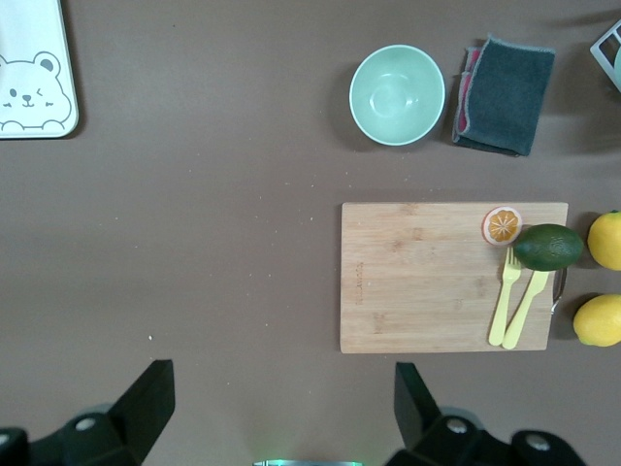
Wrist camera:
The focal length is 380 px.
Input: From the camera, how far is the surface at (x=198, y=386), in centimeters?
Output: It's about 62.1 centimeters away.
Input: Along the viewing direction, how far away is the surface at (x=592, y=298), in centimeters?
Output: Maybe 58.7 centimeters.
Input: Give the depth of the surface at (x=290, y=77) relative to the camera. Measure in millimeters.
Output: Looks like 514 millimeters.
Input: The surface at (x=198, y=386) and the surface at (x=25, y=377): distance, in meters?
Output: It's about 0.285 meters.
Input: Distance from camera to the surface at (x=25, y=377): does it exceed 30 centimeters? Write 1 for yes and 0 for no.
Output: 1
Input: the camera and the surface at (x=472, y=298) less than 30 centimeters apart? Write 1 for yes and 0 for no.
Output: 0
